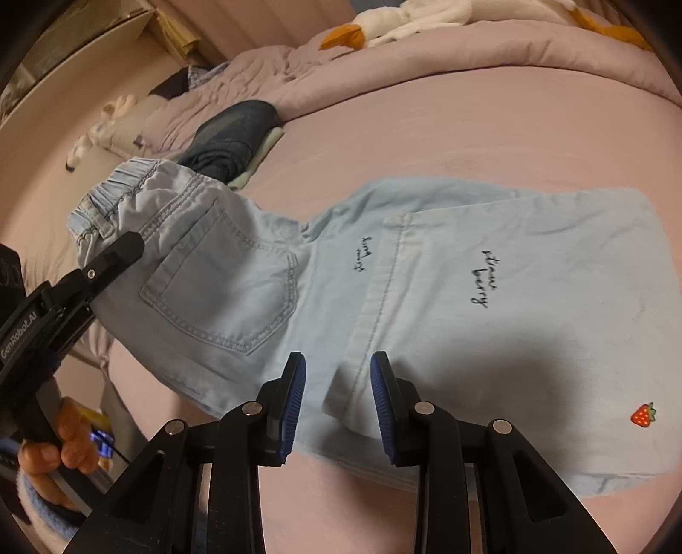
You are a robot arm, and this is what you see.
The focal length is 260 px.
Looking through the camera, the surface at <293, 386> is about 9 cm away.
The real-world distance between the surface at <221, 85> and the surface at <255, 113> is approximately 56 cm.
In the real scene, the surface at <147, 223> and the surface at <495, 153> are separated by 29 cm, point to point.
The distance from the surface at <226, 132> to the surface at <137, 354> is 45 cm.
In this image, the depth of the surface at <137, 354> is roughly 12 cm.
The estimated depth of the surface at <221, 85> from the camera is 69 cm.
